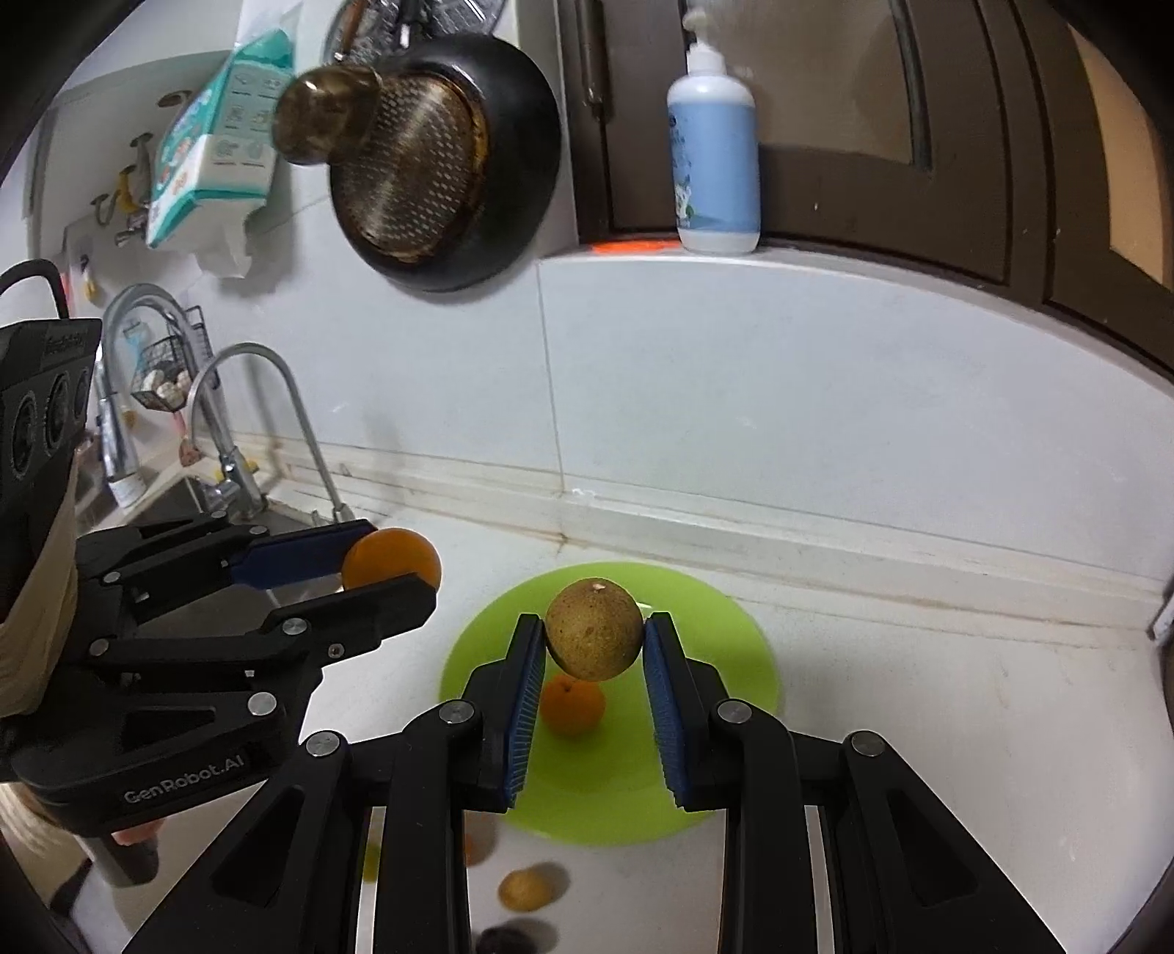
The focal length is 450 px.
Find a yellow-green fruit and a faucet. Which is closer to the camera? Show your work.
Yellow-green fruit: at (593, 621), depth ≈ 10.7 cm
Faucet: at (271, 356), depth ≈ 30.2 cm
Comparison: 10.7 < 30.2
Closer: yellow-green fruit
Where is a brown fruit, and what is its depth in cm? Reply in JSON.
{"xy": [523, 889], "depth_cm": 16.1}
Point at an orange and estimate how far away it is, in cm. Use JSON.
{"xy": [385, 555], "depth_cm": 15.0}
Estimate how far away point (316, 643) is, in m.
0.094
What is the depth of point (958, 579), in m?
0.284
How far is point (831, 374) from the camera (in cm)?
26.4
